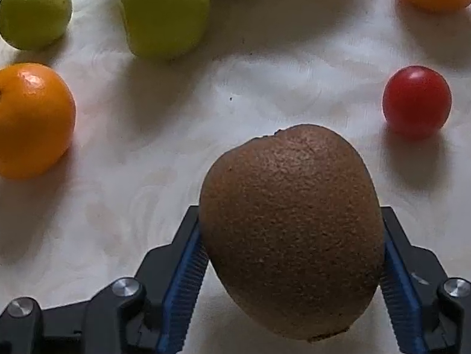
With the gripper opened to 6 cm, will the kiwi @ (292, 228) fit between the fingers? yes
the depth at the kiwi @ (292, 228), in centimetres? About 9 cm.
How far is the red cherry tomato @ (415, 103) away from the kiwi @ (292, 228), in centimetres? Best guess: 9 cm.
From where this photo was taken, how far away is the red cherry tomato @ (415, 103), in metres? It's about 0.15 m away.
